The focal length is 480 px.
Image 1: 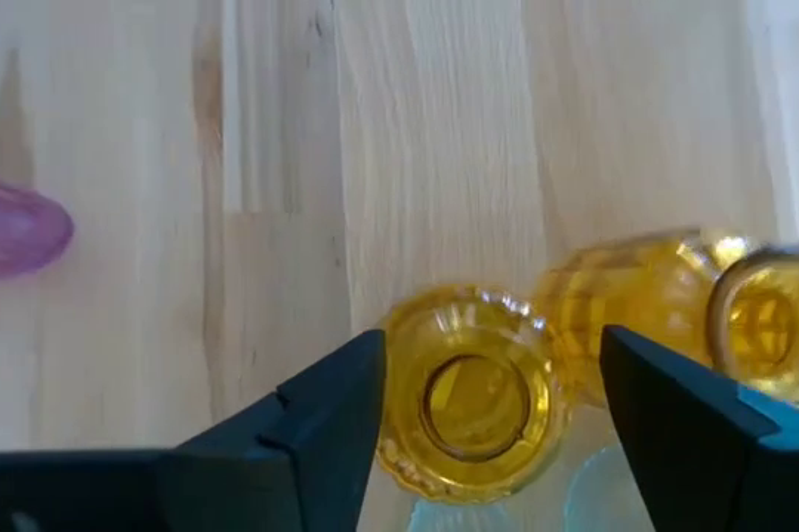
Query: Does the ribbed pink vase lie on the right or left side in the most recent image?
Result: left
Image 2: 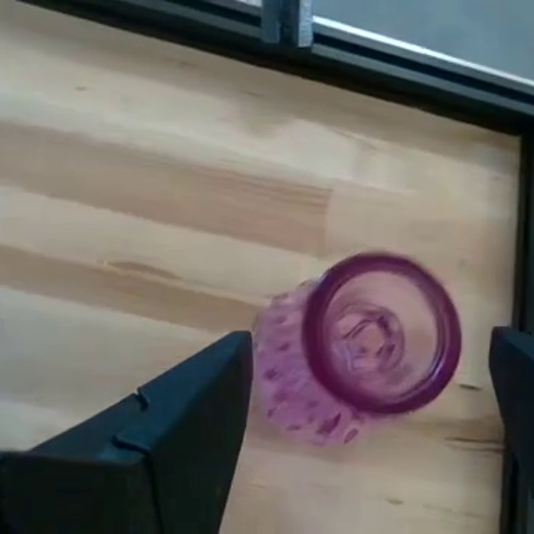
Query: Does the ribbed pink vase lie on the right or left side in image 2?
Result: right
